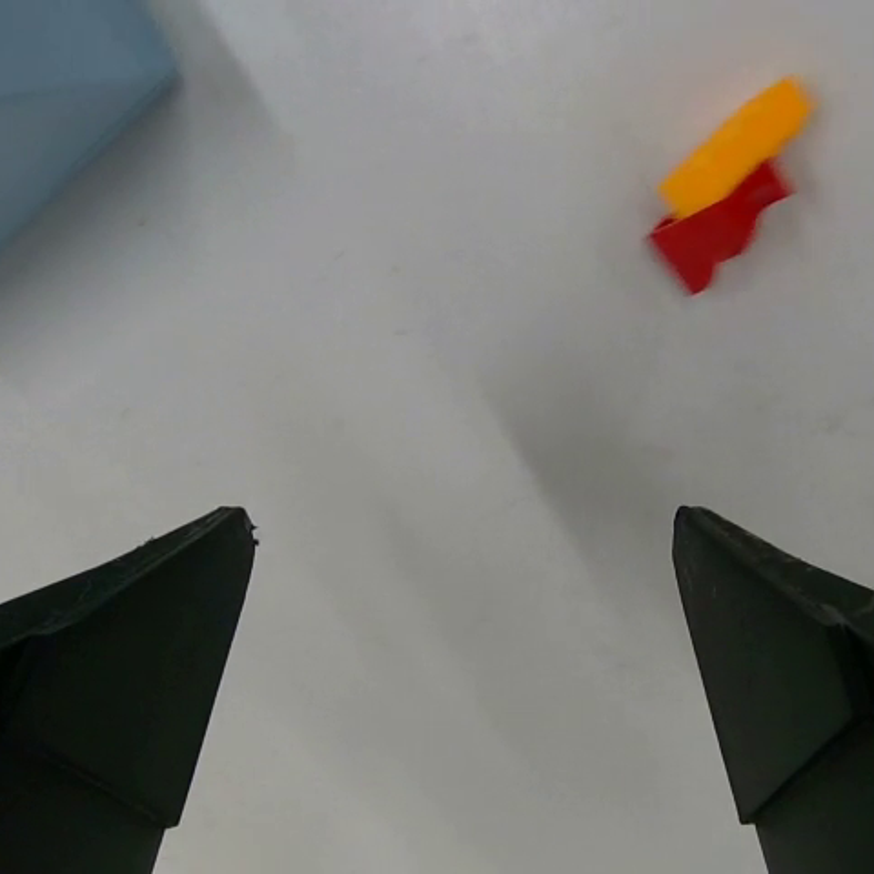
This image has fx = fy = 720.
Input: If the camera swivels sideways, in which direction, left or right, does the red lego at <694, 244> get centred before it is lost?
Output: right
Input: If this photo were rotated a quarter turn anticlockwise, which part would the red lego at <694, 244> end up in, bottom or top?
Output: top
